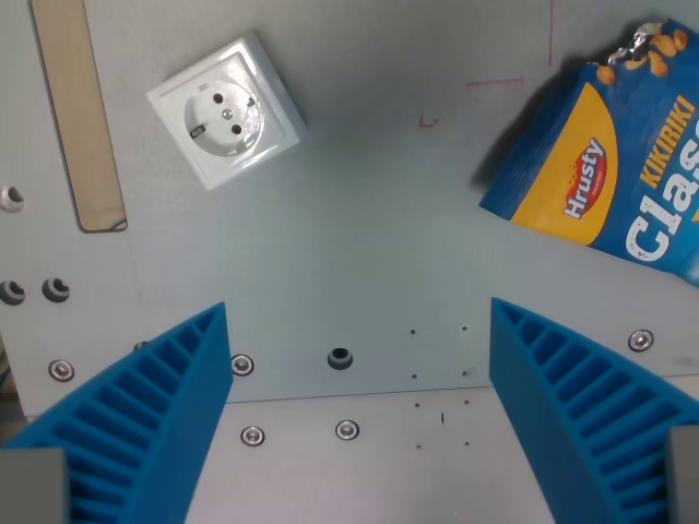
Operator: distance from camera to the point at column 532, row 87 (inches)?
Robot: 16.0 in
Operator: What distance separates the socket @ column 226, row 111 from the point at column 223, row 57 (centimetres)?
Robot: 3.2 cm
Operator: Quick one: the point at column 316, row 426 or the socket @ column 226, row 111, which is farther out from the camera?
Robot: The point at column 316, row 426
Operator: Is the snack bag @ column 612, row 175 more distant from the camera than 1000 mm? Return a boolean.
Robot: False
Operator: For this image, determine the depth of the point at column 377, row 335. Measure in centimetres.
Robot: 47.8 cm
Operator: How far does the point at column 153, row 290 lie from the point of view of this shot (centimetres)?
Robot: 45.8 cm
